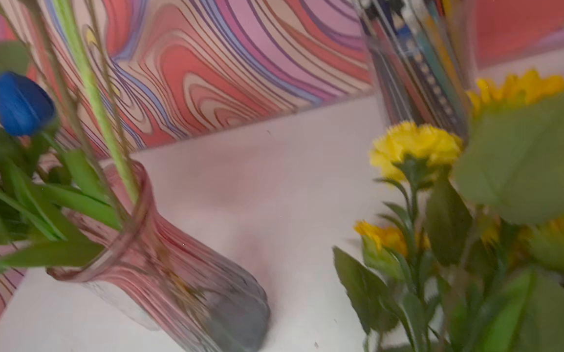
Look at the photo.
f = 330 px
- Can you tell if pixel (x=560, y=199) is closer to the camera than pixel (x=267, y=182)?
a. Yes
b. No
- a
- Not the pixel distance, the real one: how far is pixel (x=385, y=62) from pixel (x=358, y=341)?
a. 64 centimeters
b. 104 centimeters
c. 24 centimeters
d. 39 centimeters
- c
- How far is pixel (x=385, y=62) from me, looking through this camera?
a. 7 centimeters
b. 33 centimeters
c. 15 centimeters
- b
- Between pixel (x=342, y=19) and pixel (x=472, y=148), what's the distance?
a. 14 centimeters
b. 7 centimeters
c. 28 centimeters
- c
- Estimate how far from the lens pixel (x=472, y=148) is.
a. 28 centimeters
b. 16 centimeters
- a
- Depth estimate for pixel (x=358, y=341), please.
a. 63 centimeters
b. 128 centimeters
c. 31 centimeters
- c
